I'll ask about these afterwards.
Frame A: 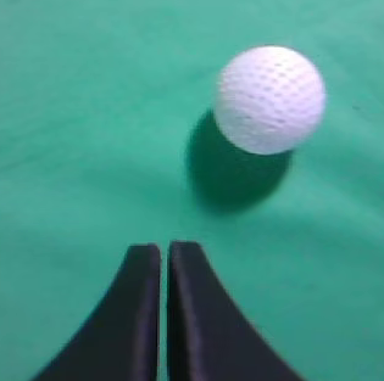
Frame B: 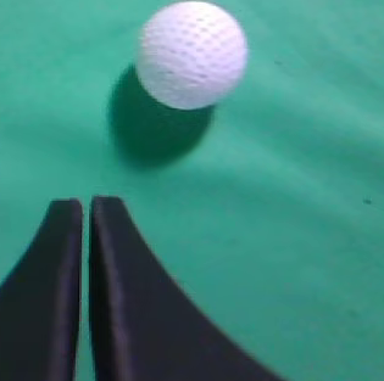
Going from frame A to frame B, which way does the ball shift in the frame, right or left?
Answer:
Left.
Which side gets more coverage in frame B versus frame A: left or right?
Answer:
Right.
